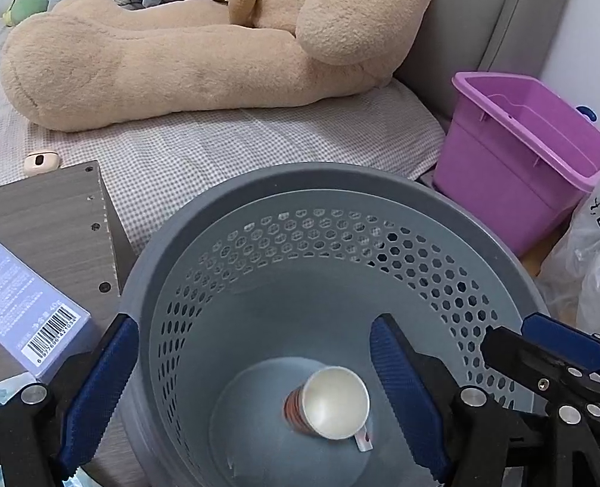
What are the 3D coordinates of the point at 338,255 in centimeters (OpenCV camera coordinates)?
(3.3, 1.0, 31.8)

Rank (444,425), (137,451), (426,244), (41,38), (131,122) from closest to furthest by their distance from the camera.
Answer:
(444,425)
(137,451)
(426,244)
(41,38)
(131,122)

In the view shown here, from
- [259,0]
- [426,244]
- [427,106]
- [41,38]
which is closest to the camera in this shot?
[426,244]

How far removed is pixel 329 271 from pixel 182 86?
33.2 cm

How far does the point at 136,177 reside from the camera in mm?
422

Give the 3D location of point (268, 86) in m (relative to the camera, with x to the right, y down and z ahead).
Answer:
(-0.041, -0.223, 0.484)

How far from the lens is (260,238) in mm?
276

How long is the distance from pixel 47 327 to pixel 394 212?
0.812 ft

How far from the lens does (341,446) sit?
36.2cm

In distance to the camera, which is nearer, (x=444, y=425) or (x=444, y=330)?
(x=444, y=425)

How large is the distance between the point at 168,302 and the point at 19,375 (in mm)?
100

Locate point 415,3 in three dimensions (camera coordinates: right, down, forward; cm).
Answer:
(14.7, -28.1, 35.3)

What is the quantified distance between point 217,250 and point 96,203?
10.0 cm

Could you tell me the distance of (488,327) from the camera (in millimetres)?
250

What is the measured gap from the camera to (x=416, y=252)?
0.293 meters

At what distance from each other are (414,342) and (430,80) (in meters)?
0.569

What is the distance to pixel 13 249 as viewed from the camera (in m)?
0.200

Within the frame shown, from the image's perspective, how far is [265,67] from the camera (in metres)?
0.467

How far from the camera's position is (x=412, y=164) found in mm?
582

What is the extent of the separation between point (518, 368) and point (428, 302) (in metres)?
0.177

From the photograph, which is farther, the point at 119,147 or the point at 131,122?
the point at 131,122

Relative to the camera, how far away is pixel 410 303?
0.315 meters

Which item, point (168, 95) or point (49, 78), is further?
point (168, 95)
